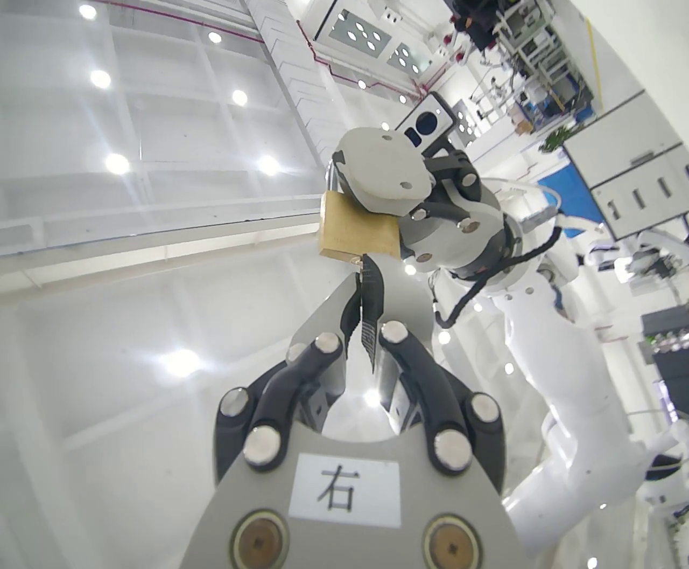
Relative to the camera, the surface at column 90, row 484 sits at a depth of 1.96 m.
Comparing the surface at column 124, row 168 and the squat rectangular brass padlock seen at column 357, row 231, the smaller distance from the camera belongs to the squat rectangular brass padlock seen at column 357, row 231.
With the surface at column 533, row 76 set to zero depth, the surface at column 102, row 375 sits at -1.76 m.
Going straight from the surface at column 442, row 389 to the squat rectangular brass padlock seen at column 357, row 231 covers 0.08 m.
